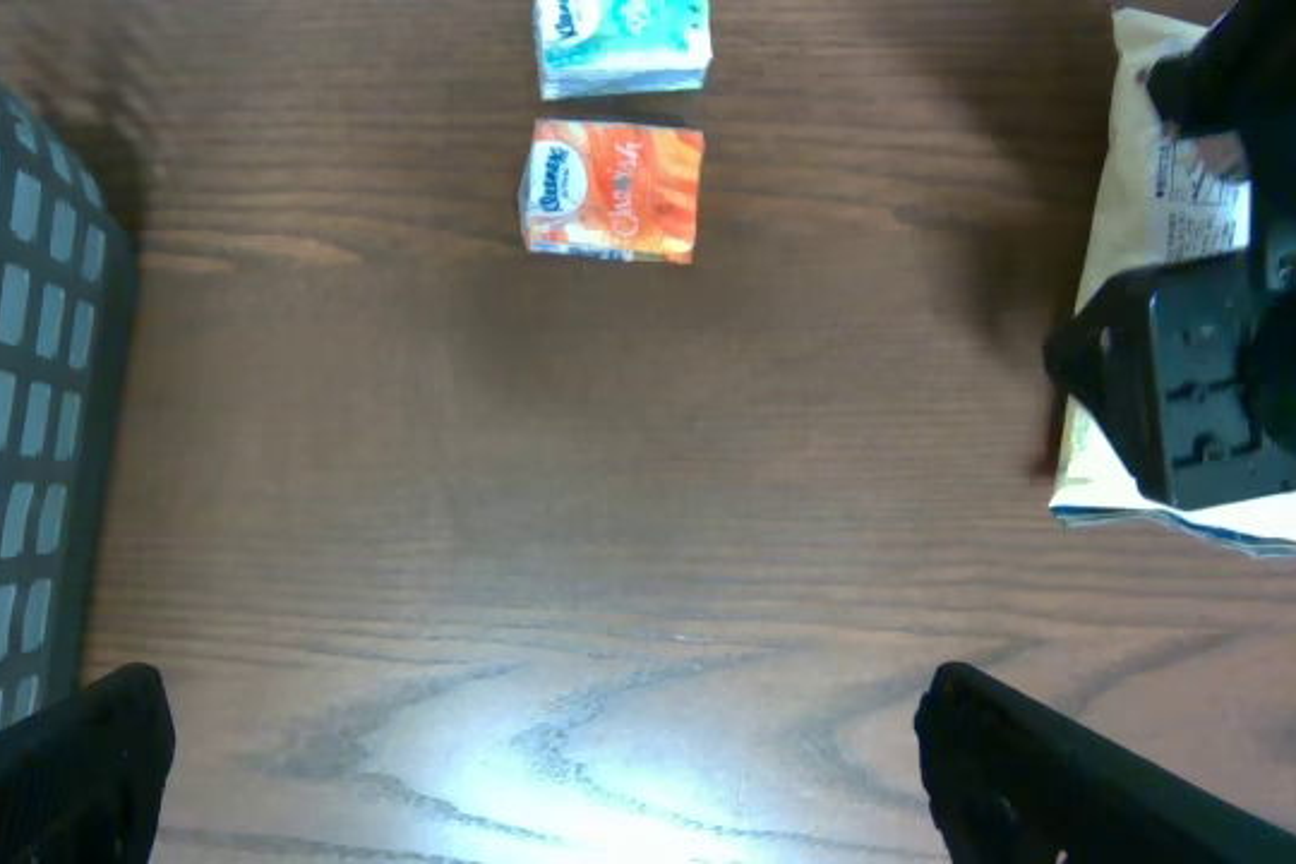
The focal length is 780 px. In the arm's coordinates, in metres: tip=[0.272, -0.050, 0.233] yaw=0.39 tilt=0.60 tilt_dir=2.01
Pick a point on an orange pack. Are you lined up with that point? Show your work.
Orange pack: pixel (613, 171)
Spot straight below the gripper: (548, 592)
Offset right in the picture: about 0.026 m
Offset up in the picture: about 0.176 m
Picture right, in the arm's axes = (cos(yaw), sin(yaw)) = (cos(0.39), sin(0.39)) = (0.925, 0.380)
Picture up, in the arm's axes = (-sin(yaw), cos(yaw)) = (-0.380, 0.925)
Move = offset right * picture right + offset up * picture up = 0.026 * (0.925, 0.380) + 0.176 * (-0.380, 0.925) = (-0.043, 0.173) m
Goal = tip + move = (0.272, -0.050) + (-0.043, 0.173) = (0.229, 0.123) m
Distance to move = sqrt((-0.043)^2 + 0.173^2) = 0.178 m
Lined up (within 0.02 m)? 0.178 >= 0.02, so no
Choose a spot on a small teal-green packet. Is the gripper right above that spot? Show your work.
Small teal-green packet: pixel (618, 46)
Spot straight below the gripper: (548, 592)
Offset right in the picture: about 0.028 m
Offset up in the picture: about 0.232 m
Picture right, in the arm's axes = (cos(yaw), sin(yaw)) = (cos(0.39), sin(0.39)) = (0.925, 0.380)
Picture up, in the arm's axes = (-sin(yaw), cos(yaw)) = (-0.380, 0.925)
Move = offset right * picture right + offset up * picture up = 0.028 * (0.925, 0.380) + 0.232 * (-0.380, 0.925) = (-0.062, 0.225) m
Goal = tip + move = (0.272, -0.050) + (-0.062, 0.225) = (0.210, 0.175) m
Distance to move = sqrt((-0.062)^2 + 0.225^2) = 0.233 m
Lined up (within 0.02 m)? 0.233 >= 0.02, so no
